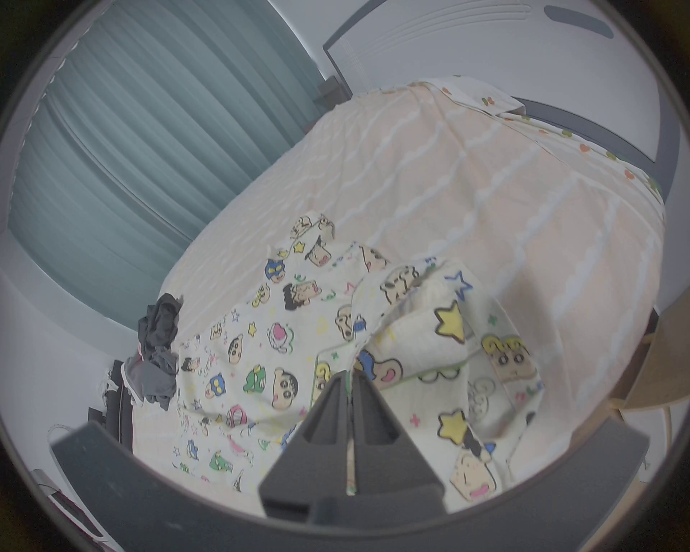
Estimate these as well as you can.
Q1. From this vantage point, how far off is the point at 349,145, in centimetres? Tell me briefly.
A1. The point at 349,145 has a depth from the camera of 39.5 centimetres.

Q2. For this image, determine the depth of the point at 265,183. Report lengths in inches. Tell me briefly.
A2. From where the picture was taken, the point at 265,183 is about 30.8 inches away.

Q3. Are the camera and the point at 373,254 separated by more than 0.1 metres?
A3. yes

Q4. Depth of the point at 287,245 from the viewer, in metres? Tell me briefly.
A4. Measured from the camera, the point at 287,245 is 0.333 metres away.

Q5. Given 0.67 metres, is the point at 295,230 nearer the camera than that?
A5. yes

